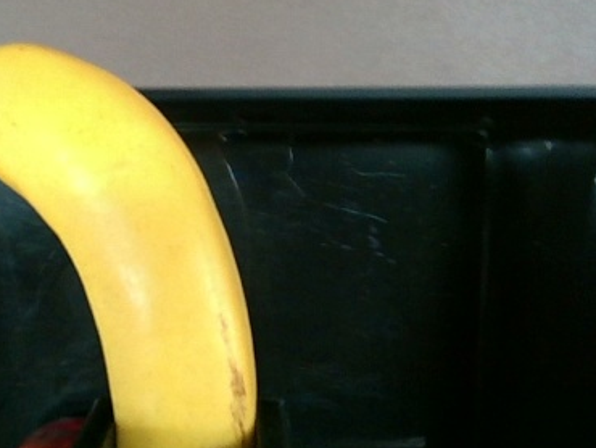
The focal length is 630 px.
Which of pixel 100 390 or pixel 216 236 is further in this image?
pixel 100 390

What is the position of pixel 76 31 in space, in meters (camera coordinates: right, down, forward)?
(-0.107, -0.094, 0.293)

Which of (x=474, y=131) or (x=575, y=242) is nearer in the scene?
(x=575, y=242)

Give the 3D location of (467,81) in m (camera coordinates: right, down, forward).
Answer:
(0.082, -0.069, 0.312)

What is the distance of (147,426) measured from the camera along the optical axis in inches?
5.35

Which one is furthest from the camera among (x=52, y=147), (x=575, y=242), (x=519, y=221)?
(x=519, y=221)

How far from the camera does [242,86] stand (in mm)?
303

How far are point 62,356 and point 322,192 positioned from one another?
157mm

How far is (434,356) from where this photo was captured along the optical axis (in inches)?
12.85

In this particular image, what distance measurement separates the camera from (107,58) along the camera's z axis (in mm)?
295

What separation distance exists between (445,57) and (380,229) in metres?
0.09

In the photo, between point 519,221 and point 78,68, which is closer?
point 78,68

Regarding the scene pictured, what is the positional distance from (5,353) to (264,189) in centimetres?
15.8

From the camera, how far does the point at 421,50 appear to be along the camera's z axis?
308mm

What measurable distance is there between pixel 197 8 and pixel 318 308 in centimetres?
15.9

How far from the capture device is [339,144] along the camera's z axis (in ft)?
1.01

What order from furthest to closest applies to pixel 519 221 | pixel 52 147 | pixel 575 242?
pixel 519 221, pixel 575 242, pixel 52 147

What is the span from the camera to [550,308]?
0.887 feet

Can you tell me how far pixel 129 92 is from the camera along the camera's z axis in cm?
14.2

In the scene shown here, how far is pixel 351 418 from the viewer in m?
0.33

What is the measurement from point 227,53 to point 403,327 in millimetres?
162

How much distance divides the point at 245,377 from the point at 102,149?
0.199 ft

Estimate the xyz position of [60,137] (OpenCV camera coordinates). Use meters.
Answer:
(-0.051, -0.019, 0.129)
